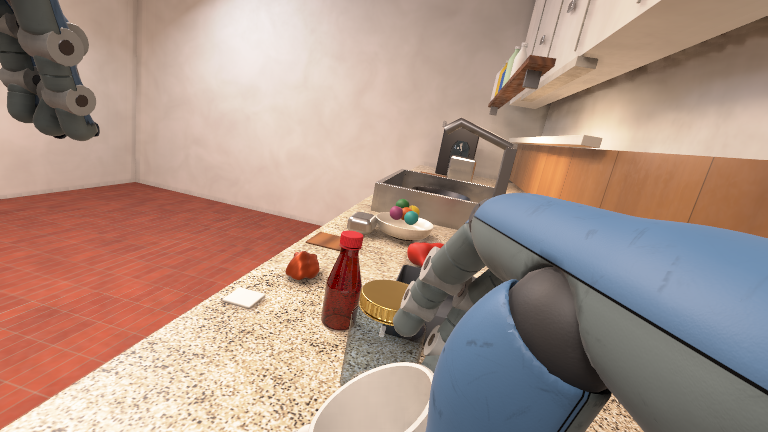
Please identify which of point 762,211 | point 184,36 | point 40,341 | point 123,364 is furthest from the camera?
point 184,36

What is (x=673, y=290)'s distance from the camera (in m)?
0.07

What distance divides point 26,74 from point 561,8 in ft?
7.60

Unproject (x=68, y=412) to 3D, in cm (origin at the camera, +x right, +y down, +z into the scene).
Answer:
(-30.0, 18.7, 34.0)

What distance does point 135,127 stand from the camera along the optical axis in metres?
4.30

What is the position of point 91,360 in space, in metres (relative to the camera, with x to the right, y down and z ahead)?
(-1.290, 0.637, 1.573)

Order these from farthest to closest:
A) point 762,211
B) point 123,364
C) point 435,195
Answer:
point 435,195
point 762,211
point 123,364

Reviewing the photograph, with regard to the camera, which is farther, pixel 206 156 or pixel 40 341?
pixel 206 156

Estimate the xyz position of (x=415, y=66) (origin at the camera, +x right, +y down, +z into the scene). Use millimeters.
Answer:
(312, -1480, 3533)

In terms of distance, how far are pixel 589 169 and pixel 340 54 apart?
2.90 m

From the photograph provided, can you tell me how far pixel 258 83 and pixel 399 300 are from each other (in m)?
4.06

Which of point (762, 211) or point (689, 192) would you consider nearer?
point (762, 211)

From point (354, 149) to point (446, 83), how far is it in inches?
45.16

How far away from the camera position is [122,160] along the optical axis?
4.23 metres

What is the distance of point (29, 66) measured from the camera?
1.003 feet

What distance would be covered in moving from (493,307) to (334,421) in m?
0.20

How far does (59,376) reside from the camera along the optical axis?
1.46 m

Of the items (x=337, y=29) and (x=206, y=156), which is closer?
(x=337, y=29)

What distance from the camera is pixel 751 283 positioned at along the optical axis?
0.216 feet

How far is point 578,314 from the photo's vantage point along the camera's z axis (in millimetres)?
96

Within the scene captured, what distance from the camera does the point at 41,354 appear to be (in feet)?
5.10

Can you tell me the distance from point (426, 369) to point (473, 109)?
356.3cm

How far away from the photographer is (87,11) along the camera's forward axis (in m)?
3.50
